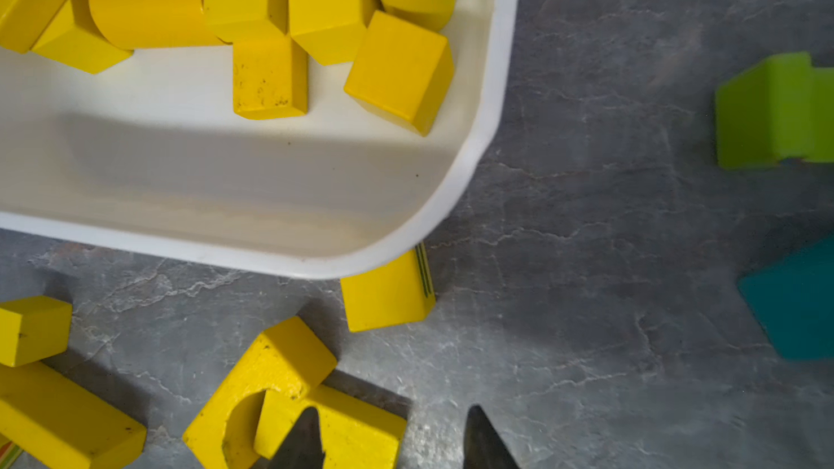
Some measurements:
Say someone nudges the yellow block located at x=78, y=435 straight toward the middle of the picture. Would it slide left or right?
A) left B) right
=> B)
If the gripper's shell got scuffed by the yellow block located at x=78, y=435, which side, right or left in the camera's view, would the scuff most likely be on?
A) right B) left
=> B)
